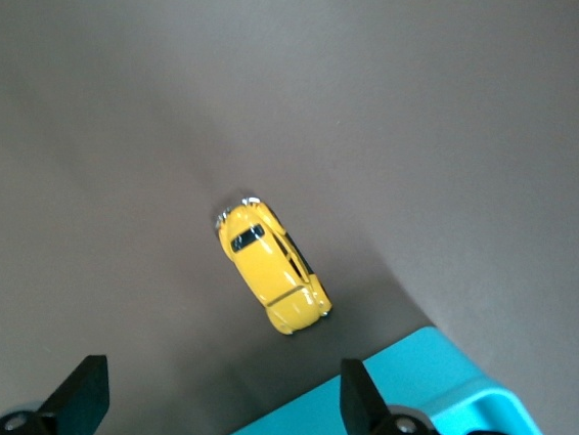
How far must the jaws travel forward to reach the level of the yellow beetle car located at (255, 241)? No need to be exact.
roughly 0.12 m
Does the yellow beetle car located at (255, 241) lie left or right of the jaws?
right
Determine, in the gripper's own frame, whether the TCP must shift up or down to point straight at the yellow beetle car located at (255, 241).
up
